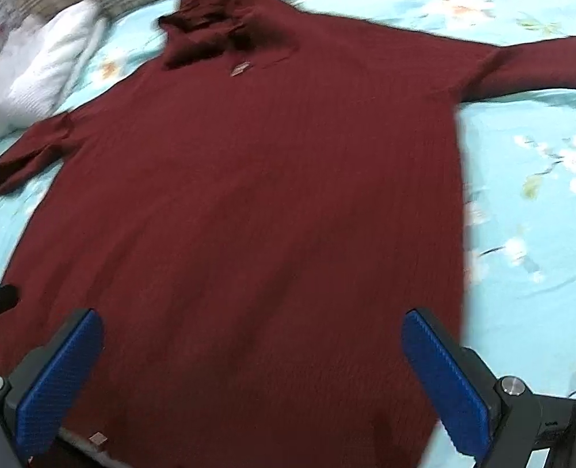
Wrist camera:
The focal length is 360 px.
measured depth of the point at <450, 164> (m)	0.238
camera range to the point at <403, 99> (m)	0.286
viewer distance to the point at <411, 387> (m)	0.174
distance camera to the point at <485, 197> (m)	0.216
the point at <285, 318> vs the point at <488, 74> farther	point at <488, 74>
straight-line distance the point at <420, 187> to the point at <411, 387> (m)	0.134
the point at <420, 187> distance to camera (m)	0.236
